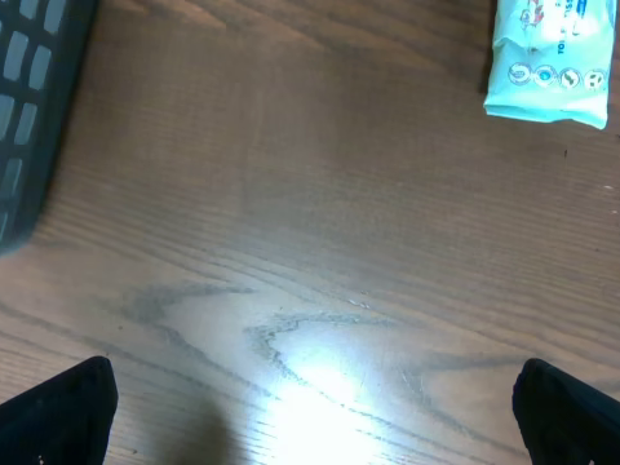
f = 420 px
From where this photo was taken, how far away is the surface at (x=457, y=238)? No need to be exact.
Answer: It's about 12 inches away.
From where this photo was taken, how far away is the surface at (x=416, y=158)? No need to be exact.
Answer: It's about 12 inches away.
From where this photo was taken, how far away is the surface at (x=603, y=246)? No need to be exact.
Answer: It's about 11 inches away.
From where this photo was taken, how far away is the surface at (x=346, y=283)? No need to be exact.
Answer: It's about 12 inches away.
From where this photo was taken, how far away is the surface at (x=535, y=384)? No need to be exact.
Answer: It's about 3 inches away.
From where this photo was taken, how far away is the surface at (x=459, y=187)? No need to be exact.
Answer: It's about 12 inches away.
